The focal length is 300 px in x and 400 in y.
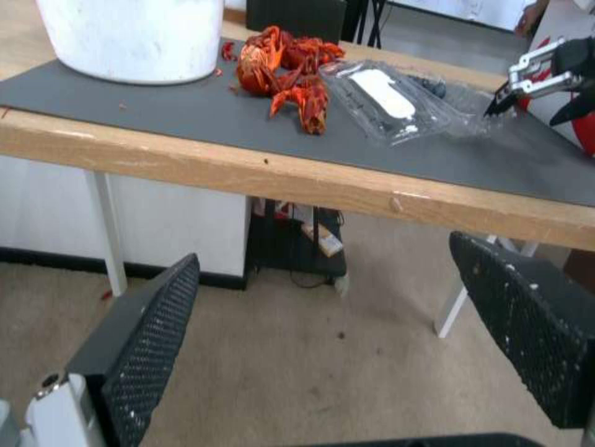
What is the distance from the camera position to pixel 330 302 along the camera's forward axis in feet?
4.147

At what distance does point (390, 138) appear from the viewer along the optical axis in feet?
1.091

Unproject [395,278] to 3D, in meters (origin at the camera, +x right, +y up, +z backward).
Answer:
(0.469, -0.184, -1.439)

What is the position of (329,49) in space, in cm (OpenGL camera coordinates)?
(5.7, 23.2, -52.6)

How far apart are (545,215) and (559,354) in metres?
0.271

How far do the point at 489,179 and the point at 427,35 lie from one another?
3.057 m

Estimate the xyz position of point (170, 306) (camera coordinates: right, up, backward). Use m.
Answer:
(-0.040, -0.019, -0.095)

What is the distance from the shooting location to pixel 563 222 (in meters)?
0.276

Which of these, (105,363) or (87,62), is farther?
(87,62)

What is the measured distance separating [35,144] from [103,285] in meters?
1.080

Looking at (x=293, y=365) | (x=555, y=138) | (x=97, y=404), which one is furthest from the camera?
(x=293, y=365)

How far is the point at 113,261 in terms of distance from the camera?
3.464ft

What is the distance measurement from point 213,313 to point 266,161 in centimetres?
96.2

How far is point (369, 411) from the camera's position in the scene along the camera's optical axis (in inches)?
38.70

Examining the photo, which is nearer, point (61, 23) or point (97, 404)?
point (97, 404)

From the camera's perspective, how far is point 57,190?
104.8 cm

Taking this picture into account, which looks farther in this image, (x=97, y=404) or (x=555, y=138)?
(x=555, y=138)

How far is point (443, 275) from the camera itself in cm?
151.1

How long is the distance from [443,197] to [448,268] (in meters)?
1.459

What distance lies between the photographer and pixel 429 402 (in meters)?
1.045

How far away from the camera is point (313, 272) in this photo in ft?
4.238

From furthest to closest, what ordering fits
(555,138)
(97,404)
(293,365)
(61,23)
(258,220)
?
(258,220)
(293,365)
(555,138)
(61,23)
(97,404)

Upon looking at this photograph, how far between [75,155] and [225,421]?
2.620 ft
